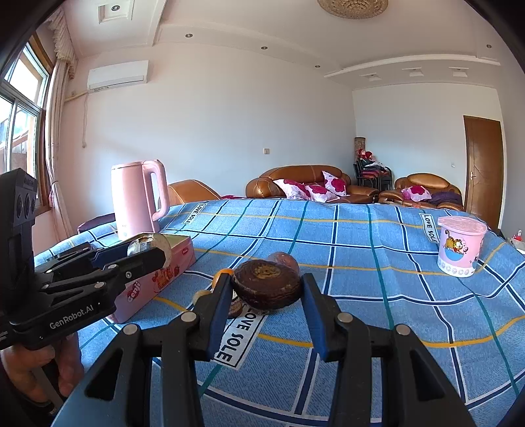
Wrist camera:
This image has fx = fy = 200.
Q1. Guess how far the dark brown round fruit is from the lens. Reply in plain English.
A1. The dark brown round fruit sits 10.6 cm from the camera.

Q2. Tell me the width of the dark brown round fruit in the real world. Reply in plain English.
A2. In reality, the dark brown round fruit is 3.7 cm wide.

